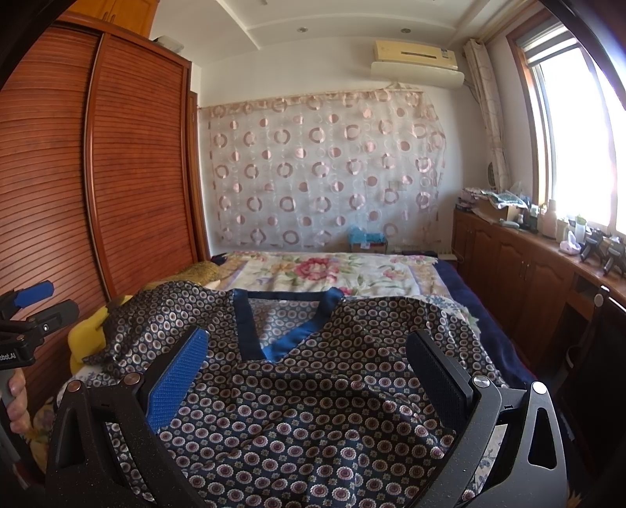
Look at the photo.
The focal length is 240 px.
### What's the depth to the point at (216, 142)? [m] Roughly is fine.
2.1

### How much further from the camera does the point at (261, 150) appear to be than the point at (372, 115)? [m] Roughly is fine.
0.3

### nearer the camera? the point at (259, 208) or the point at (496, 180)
point at (496, 180)

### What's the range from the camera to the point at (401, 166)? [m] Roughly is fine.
1.9

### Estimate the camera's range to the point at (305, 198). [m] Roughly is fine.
2.2

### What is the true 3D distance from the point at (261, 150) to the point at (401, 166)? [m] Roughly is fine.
1.3

